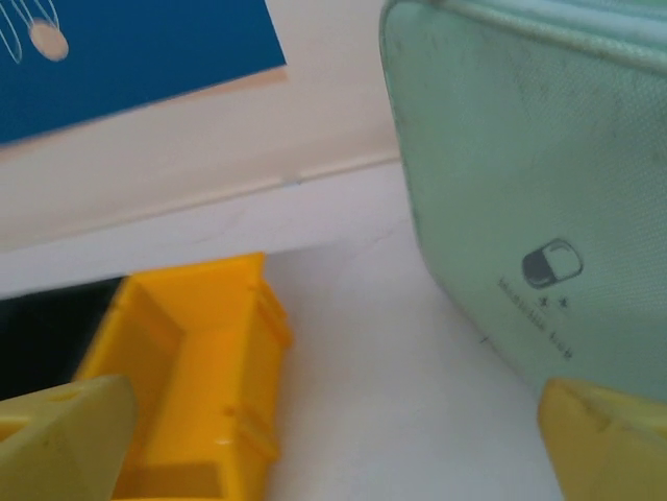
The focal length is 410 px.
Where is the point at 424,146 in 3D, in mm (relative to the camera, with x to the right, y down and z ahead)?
(51, -56, 222)

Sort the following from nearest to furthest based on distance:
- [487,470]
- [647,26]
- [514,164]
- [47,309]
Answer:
1. [647,26]
2. [514,164]
3. [487,470]
4. [47,309]

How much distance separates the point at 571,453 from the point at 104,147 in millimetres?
559

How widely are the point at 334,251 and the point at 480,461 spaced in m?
0.22

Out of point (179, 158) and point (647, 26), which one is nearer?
point (647, 26)

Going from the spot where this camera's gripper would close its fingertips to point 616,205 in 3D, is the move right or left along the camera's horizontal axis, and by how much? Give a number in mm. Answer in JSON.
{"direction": "right", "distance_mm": 85}

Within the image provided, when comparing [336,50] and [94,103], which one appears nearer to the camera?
[336,50]

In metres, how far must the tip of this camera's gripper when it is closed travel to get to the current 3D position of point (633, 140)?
0.10

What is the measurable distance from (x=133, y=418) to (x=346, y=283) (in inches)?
10.96

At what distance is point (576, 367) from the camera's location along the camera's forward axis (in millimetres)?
192

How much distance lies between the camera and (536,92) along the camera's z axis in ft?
0.43

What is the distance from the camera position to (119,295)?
1.053ft

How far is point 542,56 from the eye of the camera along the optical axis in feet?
0.40

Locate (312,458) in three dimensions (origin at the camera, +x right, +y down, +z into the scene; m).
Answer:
(-0.013, 0.139, 0.272)

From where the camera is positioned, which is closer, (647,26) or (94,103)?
(647,26)

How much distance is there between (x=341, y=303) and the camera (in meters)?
0.35

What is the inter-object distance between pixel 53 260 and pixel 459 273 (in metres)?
0.52

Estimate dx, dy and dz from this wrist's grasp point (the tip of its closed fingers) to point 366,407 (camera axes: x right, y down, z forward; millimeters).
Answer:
(23, 76, 191)

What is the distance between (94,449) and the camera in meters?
0.08

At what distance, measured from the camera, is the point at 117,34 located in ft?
1.34

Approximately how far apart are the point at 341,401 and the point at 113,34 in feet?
1.36

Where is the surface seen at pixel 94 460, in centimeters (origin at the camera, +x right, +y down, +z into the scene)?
(-4.7, 4.2, 8.0)

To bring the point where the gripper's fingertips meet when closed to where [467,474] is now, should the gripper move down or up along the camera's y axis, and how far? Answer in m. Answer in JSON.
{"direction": "down", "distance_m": 0.099}

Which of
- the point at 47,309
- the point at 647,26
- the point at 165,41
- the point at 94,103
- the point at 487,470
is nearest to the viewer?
the point at 647,26

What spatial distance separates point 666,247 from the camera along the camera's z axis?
0.12 m

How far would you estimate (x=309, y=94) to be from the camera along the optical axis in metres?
0.45

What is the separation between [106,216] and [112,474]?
0.57 metres
